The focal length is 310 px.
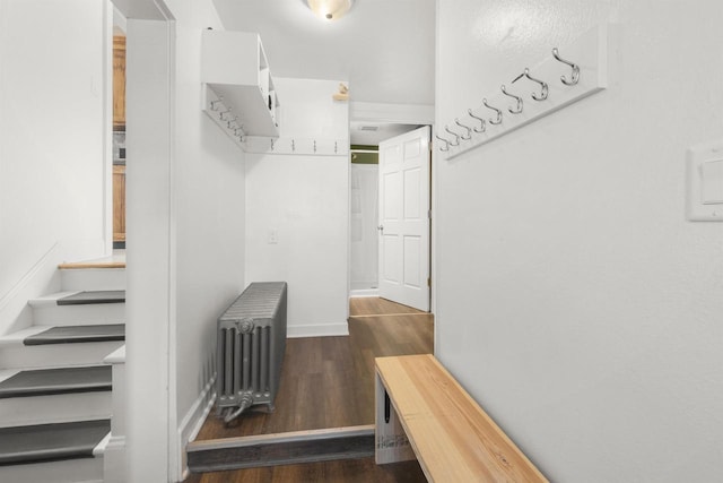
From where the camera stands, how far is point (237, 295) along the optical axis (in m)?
2.53

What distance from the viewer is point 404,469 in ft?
4.84

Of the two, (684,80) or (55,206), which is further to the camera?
(55,206)

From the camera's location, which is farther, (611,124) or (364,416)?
(364,416)

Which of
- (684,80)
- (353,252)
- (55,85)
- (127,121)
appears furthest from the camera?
(353,252)

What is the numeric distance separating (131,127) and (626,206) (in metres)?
1.72

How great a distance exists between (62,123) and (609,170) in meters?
3.11

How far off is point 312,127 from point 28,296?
2351 millimetres

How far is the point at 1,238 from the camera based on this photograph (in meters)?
1.73

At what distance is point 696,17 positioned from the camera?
463 mm

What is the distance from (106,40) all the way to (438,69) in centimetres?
292

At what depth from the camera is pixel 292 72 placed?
2.78 metres

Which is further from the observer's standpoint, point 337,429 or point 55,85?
point 55,85

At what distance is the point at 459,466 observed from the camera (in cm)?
80

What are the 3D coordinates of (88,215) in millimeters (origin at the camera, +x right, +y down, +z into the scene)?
(-2160, -206, 2420)

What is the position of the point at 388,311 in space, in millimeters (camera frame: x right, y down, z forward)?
(321, 846, 3693)

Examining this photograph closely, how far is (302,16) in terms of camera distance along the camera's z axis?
2.07 metres

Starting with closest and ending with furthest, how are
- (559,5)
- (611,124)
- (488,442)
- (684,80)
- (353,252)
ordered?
(684,80)
(611,124)
(559,5)
(488,442)
(353,252)

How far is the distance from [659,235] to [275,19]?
8.10 ft

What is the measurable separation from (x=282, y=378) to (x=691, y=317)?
6.92 feet

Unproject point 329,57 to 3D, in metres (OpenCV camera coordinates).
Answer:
(-0.27, -1.53, 2.54)

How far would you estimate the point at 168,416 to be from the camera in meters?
1.34

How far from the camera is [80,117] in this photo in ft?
7.64
